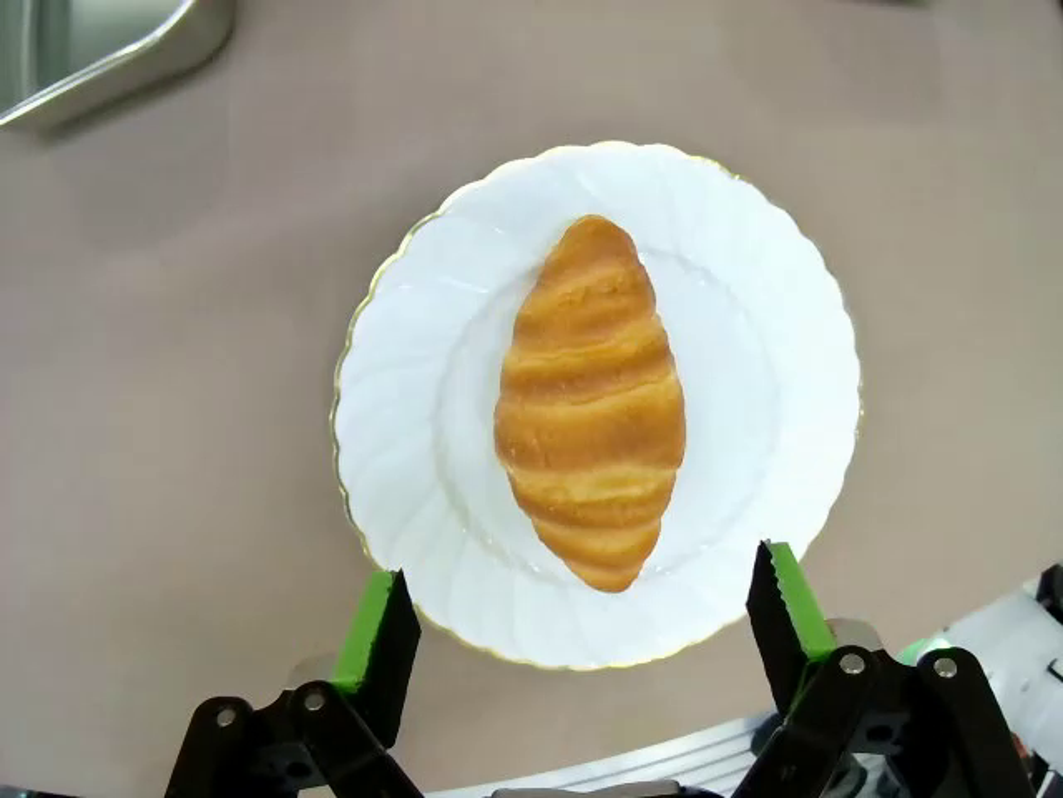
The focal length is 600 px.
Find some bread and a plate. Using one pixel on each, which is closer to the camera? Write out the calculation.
Bread: pixel (588, 411), depth ~ 20.0 cm
Plate: pixel (751, 308), depth ~ 23.4 cm
Compare the depths: 20.0 < 23.4
Closer: bread
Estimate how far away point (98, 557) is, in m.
0.23
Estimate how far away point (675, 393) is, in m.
0.21
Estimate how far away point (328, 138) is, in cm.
20.4
